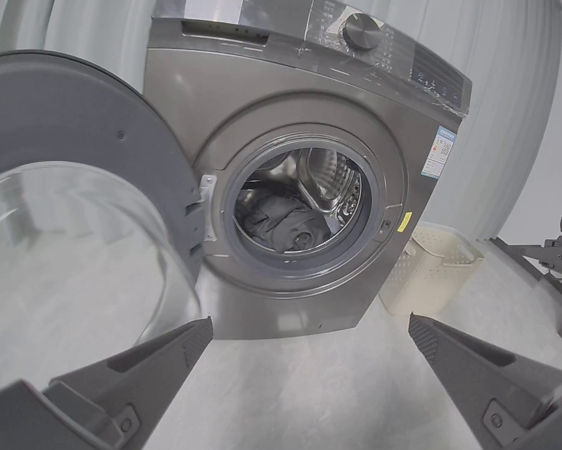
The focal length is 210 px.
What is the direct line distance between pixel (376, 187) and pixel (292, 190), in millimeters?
Approx. 340 millimeters
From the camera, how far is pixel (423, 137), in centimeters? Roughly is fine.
Approx. 33 centimeters
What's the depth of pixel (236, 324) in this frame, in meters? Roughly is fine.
Approx. 0.56 meters
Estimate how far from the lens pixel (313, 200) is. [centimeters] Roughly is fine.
Approx. 72 centimeters
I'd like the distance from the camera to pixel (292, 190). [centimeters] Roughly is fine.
Approx. 69 centimeters
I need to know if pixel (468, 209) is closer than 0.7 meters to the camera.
No
